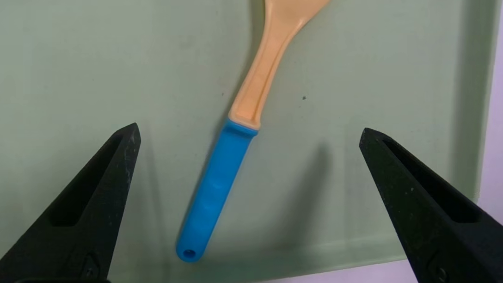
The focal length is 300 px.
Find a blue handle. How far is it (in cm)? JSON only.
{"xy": [236, 134], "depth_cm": 13.4}
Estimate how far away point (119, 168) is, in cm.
9.9
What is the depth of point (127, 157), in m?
0.11
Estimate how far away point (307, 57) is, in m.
0.14
